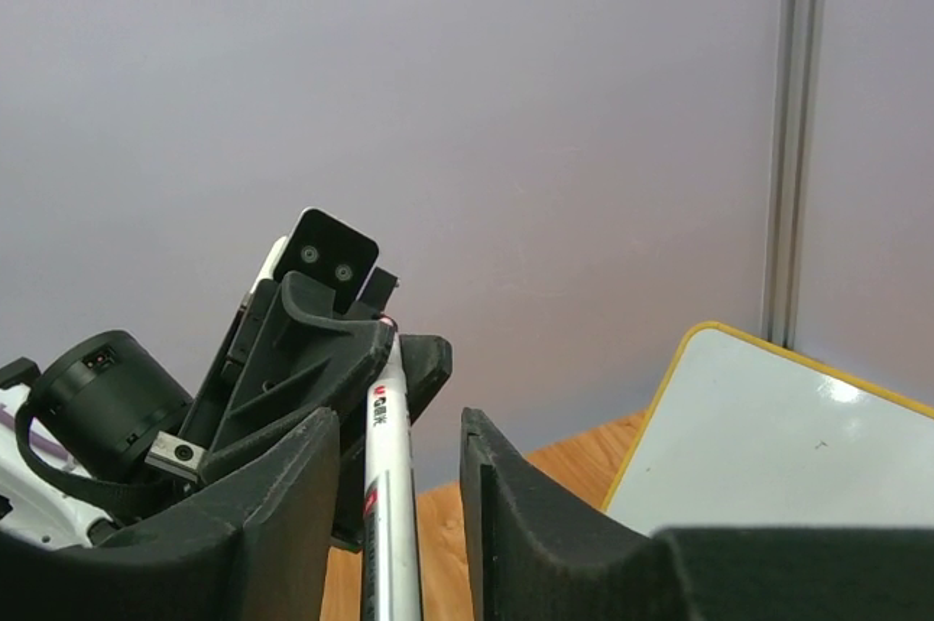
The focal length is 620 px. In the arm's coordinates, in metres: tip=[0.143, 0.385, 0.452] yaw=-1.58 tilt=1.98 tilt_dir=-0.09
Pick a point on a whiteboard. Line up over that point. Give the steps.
Whiteboard: at (780, 444)
Spot straight below the gripper: (398, 424)
Gap right in the picture ≈ 0.222 m
Gap up in the picture ≈ 0.240 m, ignoring height (the point only appears below the landing spot because of the viewpoint)
Picture right, in the arm's axes = (cos(yaw), sin(yaw)) = (cos(-1.58), sin(-1.58)) = (-0.009, -1.000)
Picture up, in the arm's axes = (-sin(yaw), cos(yaw)) = (1.000, -0.009)
Move = gap right × picture right + gap up × picture up = 0.222 × (-0.009, -1.000) + 0.240 × (1.000, -0.009) = (0.238, -0.224) m
Target = tip + move = (0.143, 0.385) + (0.238, -0.224) = (0.381, 0.161) m
Length of the move = √(0.238² + (-0.224)²) = 0.327 m
Lined up already (within 0.02 m)? 0.327 ≥ 0.02, so no
